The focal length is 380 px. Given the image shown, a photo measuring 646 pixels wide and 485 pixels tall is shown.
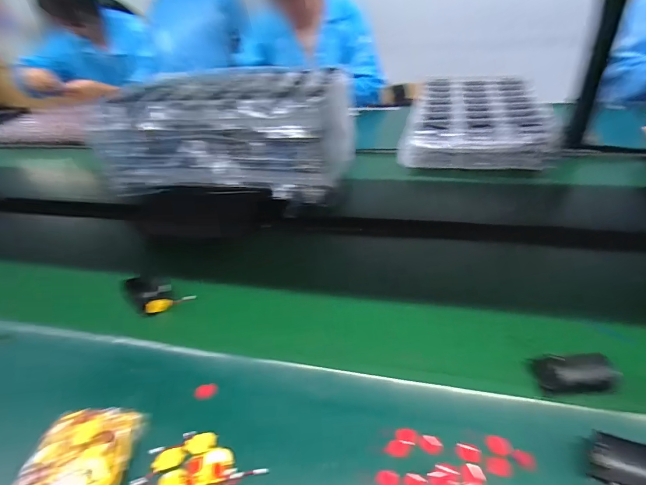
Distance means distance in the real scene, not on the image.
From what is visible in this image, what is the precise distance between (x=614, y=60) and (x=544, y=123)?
59.1 cm

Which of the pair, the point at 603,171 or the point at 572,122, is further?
the point at 572,122

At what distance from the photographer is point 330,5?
1.153 m

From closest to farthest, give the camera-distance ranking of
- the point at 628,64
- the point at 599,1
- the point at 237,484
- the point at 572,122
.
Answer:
the point at 237,484 < the point at 599,1 < the point at 572,122 < the point at 628,64

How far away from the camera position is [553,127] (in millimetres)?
784

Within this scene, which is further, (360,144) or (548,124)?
(360,144)

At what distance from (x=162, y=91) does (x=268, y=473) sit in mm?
707

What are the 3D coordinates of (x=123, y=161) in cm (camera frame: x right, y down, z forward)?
(-41.6, -16.8, 79.1)

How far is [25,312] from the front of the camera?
713 mm

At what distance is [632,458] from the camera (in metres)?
0.349

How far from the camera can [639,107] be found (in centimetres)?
103.8

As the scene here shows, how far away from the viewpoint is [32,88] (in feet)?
4.252

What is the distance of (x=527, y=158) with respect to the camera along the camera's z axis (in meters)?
0.782

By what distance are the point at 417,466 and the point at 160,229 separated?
57.9cm

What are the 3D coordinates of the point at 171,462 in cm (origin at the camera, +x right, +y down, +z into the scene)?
(-15.5, 22.5, 38.9)

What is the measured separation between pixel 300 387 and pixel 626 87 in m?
1.275

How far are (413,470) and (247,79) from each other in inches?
30.58

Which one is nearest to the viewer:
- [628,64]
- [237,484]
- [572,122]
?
[237,484]

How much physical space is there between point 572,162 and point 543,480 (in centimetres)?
62.5

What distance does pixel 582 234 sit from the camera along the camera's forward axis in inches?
26.92

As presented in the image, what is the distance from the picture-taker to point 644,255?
2.064 feet

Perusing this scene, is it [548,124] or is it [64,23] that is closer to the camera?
[548,124]

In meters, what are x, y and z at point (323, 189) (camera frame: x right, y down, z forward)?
(0.002, -0.101, 0.727)
